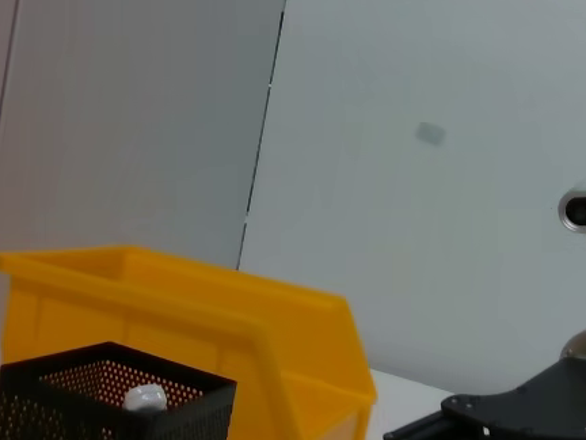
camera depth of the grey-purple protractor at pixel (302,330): not in the image
